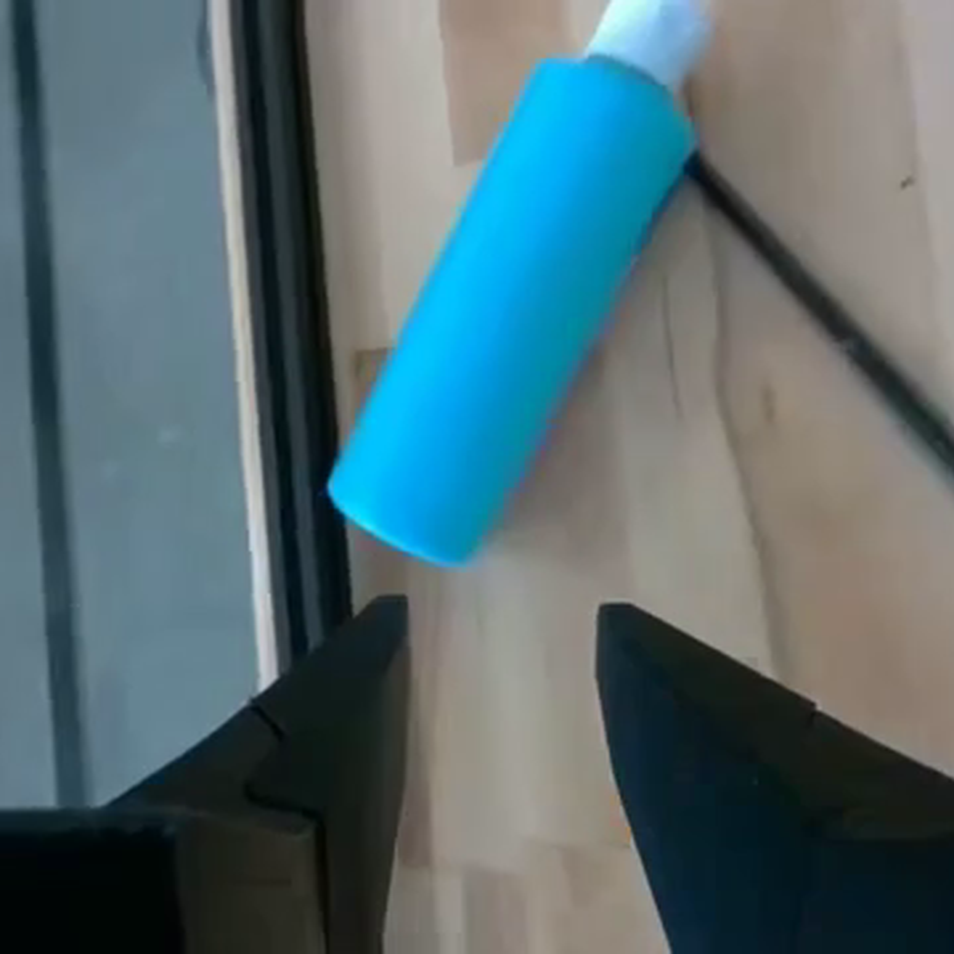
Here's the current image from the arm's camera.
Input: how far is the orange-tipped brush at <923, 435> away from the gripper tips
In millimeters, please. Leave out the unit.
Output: 160
